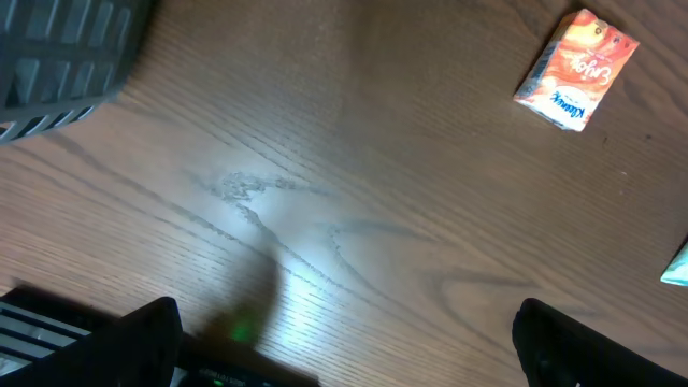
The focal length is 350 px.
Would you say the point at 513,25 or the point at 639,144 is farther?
the point at 639,144

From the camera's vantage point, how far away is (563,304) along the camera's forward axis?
0.347 meters

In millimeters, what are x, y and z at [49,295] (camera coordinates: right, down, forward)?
(-283, 97, 330)

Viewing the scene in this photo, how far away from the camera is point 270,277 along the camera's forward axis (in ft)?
1.083

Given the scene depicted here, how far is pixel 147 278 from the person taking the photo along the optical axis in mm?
327

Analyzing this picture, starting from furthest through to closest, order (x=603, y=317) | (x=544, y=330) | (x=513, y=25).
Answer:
(x=603, y=317) > (x=513, y=25) > (x=544, y=330)

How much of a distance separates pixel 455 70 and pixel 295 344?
0.297m

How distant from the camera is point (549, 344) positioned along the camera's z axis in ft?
0.256

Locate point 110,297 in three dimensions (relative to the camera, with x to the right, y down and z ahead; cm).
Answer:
(-22.6, 9.9, 33.2)

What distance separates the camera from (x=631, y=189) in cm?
31.4

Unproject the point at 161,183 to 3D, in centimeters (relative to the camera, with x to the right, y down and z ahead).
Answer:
(-16.0, -0.9, 30.2)

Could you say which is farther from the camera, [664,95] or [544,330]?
[664,95]

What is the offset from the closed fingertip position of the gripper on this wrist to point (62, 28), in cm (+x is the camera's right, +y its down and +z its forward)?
(-14.2, -11.7, 7.9)

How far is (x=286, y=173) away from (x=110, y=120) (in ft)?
0.495

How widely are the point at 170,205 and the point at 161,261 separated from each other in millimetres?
57

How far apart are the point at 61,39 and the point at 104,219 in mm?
182

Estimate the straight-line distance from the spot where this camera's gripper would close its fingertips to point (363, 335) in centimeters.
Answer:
27.9

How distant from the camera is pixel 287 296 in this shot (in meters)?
0.336

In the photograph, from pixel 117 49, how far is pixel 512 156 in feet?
1.020

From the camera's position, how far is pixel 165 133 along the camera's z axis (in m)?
0.290

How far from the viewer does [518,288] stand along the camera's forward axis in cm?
34.0

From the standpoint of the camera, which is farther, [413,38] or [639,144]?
[639,144]

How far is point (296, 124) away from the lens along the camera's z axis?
0.954 feet

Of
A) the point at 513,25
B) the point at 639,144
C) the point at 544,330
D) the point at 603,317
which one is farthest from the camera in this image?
the point at 603,317

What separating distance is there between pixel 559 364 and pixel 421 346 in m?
0.307

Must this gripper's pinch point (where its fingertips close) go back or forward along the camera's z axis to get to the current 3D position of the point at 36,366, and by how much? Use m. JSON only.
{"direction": "back", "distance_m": 0.036}

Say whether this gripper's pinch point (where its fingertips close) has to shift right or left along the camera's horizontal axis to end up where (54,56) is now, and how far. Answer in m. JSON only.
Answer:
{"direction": "left", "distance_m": 0.149}
